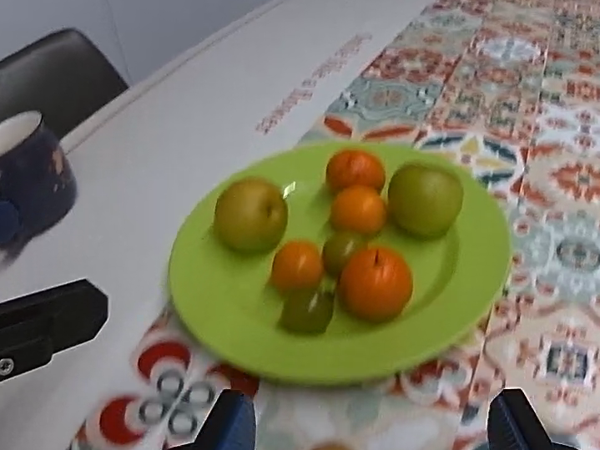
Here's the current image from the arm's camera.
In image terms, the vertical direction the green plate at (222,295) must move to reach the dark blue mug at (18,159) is up.
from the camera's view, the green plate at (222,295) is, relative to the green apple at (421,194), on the left.
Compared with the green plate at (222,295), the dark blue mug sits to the left in the photo.
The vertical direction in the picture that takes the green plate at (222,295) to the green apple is up.
